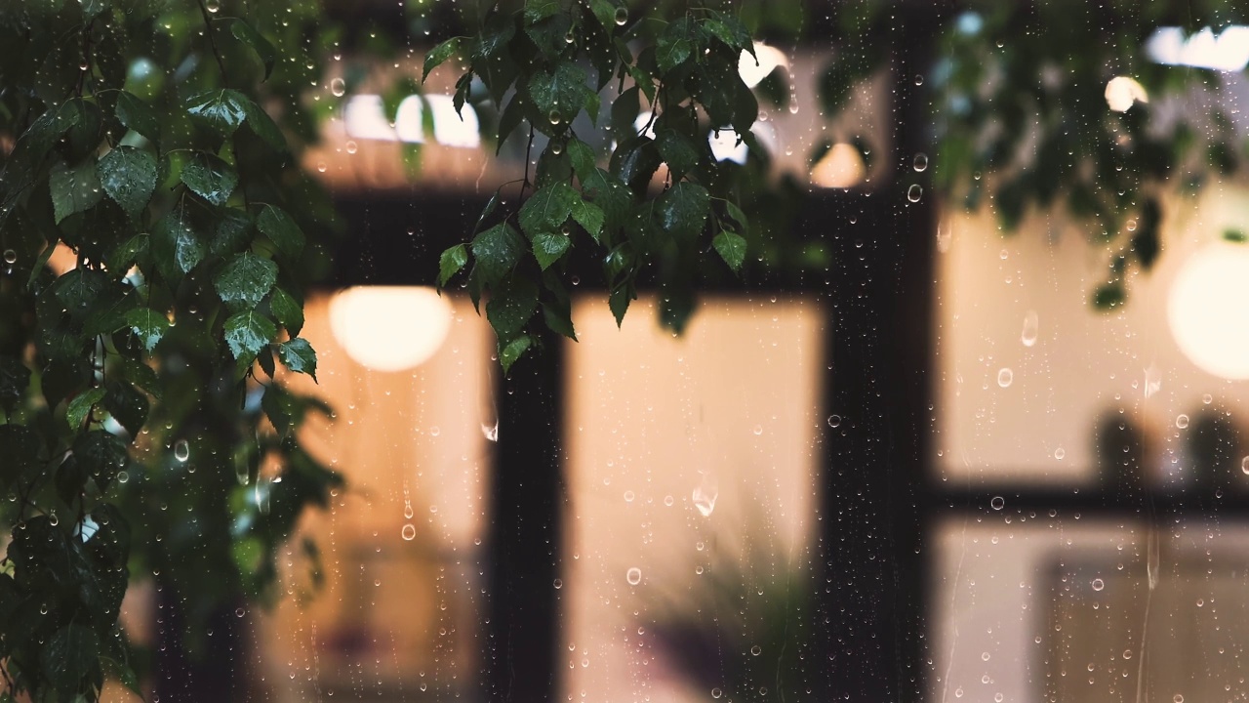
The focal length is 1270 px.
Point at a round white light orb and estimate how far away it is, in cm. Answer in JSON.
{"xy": [390, 324], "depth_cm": 361.1}
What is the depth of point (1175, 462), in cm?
361.3
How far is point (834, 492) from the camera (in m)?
3.607
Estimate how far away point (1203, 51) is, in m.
3.589
